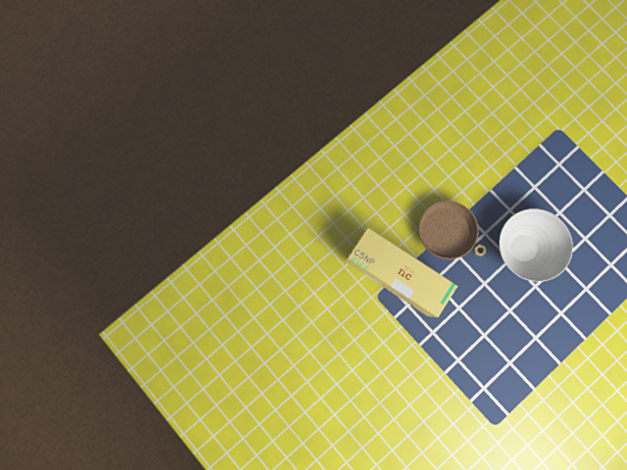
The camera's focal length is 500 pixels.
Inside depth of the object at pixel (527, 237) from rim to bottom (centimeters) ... 4.4
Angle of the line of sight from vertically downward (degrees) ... 8
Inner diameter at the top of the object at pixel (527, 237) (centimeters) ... 10.8
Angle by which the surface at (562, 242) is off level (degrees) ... 58
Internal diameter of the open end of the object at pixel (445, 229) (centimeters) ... 8.9
